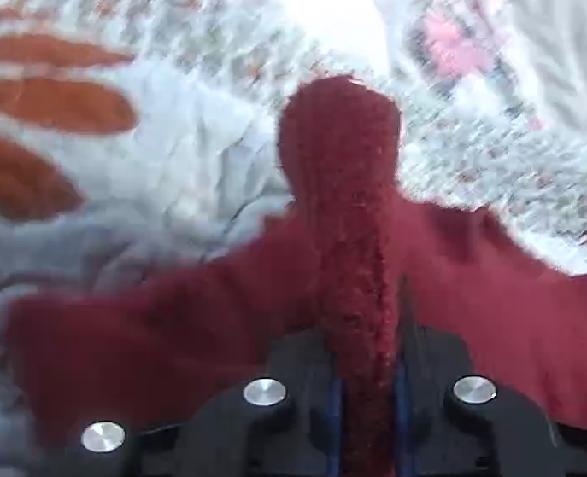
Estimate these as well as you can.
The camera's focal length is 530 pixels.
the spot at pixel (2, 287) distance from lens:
16 centimetres
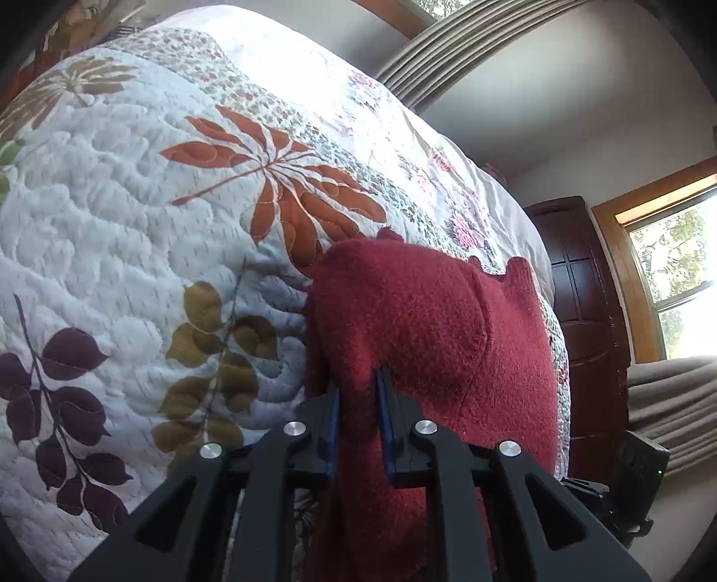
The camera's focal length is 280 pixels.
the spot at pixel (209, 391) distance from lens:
11 centimetres
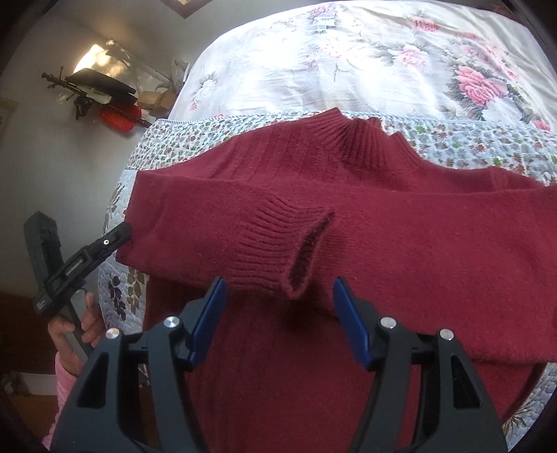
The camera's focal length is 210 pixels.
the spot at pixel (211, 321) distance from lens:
9 centimetres
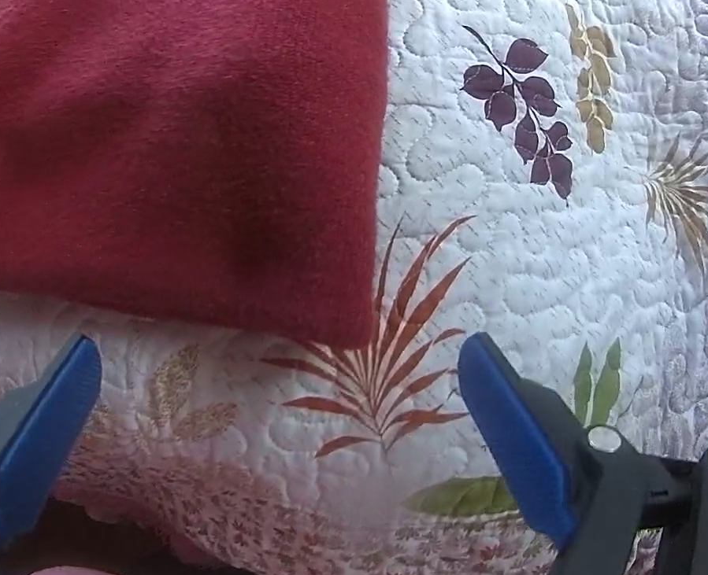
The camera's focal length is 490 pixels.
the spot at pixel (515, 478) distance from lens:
9 centimetres
